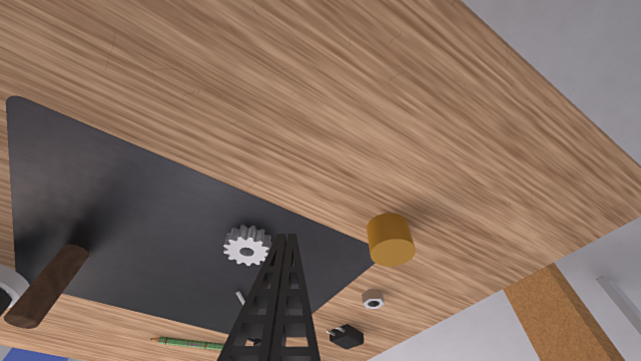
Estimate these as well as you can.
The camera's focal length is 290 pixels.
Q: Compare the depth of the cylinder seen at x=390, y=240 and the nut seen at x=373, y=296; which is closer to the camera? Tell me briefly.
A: The cylinder, it seems.
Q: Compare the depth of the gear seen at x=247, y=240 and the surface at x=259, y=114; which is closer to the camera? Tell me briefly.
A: The surface at x=259, y=114, it seems.
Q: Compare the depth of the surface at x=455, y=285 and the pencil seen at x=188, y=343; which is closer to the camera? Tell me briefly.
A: The surface at x=455, y=285, it seems.
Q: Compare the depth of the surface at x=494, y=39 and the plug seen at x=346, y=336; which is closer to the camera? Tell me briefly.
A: The surface at x=494, y=39, it seems.
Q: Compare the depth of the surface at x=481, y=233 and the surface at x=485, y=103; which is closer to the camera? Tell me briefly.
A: The surface at x=485, y=103, it seems.
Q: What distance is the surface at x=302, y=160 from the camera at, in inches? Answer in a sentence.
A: The depth is 10.4 in.
